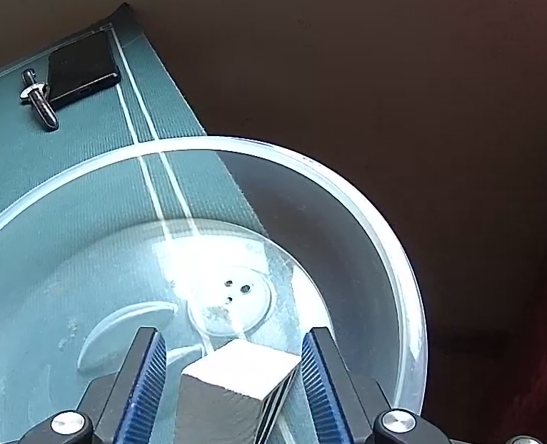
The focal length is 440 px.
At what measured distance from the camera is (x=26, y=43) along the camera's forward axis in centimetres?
61.4

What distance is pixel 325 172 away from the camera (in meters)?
0.19

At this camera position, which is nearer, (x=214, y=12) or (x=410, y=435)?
(x=410, y=435)

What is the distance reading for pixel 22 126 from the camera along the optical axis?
1.182 feet

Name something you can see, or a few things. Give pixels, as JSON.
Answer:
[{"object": "clear plastic bowl", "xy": [6, 293]}]

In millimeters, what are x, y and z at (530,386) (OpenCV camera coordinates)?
(303, 189, 425)

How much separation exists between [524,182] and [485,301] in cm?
27.6

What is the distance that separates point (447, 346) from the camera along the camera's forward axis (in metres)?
0.79

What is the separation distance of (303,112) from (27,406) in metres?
0.49

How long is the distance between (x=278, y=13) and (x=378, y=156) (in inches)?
9.17

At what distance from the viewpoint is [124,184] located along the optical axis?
0.788ft

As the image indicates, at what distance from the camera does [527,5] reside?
377 millimetres

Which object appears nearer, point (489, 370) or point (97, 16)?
point (97, 16)

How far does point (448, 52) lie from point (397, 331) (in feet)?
1.38

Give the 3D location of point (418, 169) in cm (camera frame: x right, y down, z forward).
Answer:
(19.9, -7.1, 58.1)

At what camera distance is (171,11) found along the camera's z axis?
519mm

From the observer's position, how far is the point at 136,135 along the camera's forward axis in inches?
12.06

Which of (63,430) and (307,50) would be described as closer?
(63,430)
